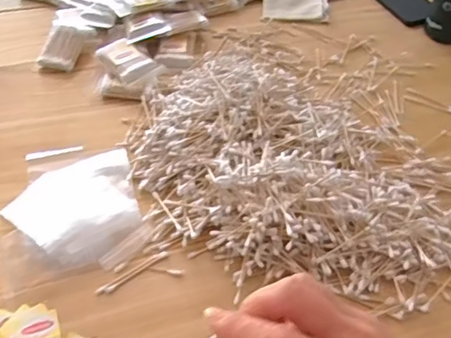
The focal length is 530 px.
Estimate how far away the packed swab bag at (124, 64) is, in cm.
77.2
